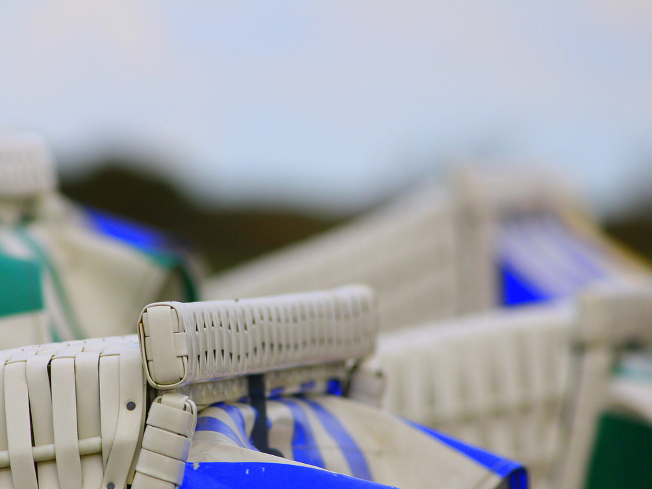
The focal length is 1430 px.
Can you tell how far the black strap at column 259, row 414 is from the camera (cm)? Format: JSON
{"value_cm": 165.2}
